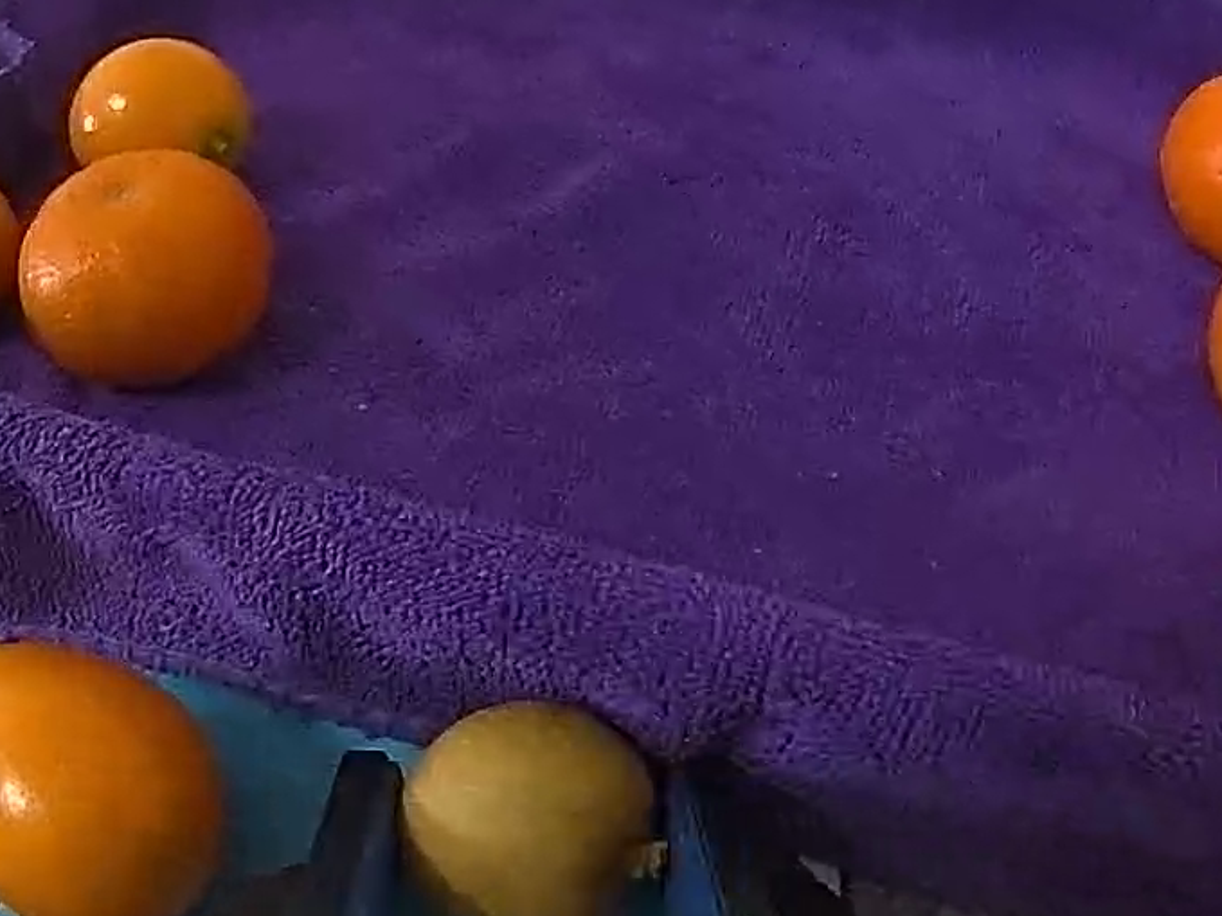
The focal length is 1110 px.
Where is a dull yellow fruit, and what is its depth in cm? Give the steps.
Pixel: (524, 819)
Edges: (415, 767), (629, 877)
Size in pixels = √((629 - 415)² + (877 - 767)²) = 241 px
Real size ≈ 2.4 cm
Depth = focal length × real size / size in pixels = 1110 × 2.4 / 241 = 11.1 cm
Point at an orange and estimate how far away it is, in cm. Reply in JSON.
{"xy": [74, 787], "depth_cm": 10.4}
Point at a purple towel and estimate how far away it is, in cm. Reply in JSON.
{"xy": [724, 364], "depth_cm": 16.7}
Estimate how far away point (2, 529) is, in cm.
12.6
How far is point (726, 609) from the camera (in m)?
0.10
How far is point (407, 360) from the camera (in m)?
0.17
